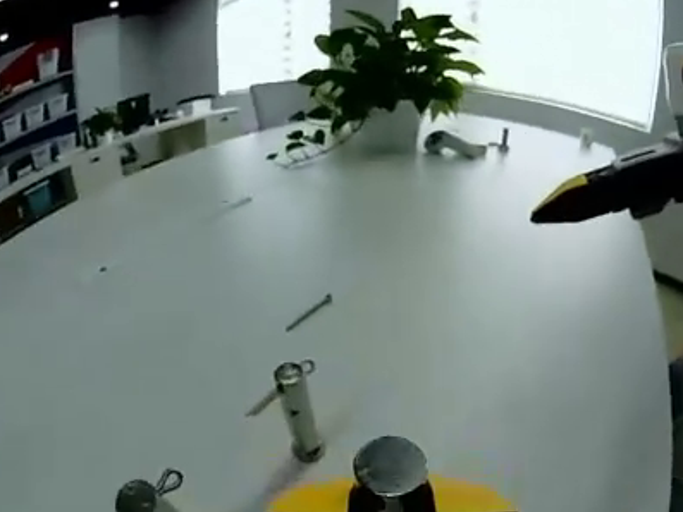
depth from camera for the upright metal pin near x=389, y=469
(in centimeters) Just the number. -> 8.1
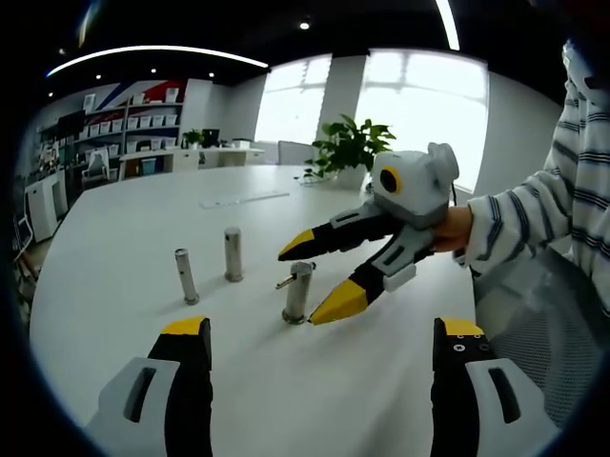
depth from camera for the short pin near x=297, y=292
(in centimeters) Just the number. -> 17.8
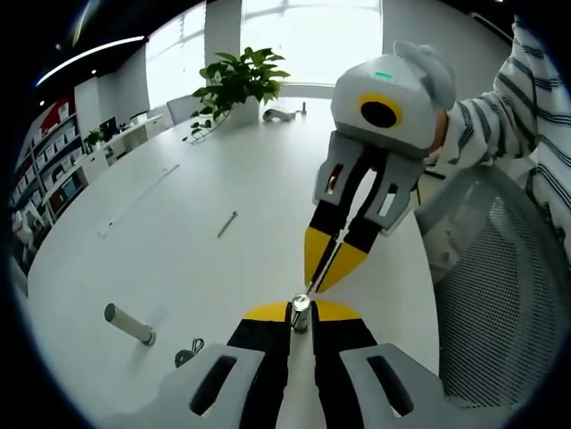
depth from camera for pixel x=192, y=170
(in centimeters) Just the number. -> 40.8
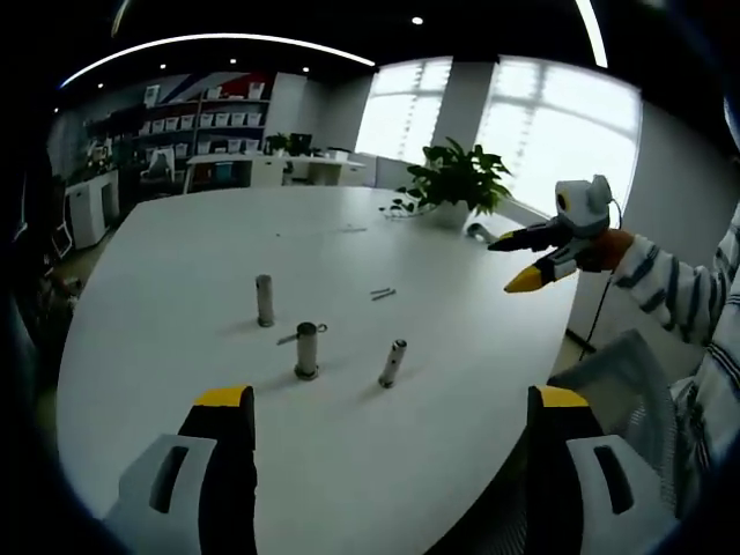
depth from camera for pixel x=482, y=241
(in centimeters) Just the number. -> 91.3
